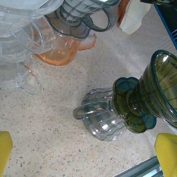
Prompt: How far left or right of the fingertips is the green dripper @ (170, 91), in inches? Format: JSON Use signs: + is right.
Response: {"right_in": 5.4}

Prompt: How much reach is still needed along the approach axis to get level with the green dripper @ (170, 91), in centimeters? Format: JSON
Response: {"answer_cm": 13.3}

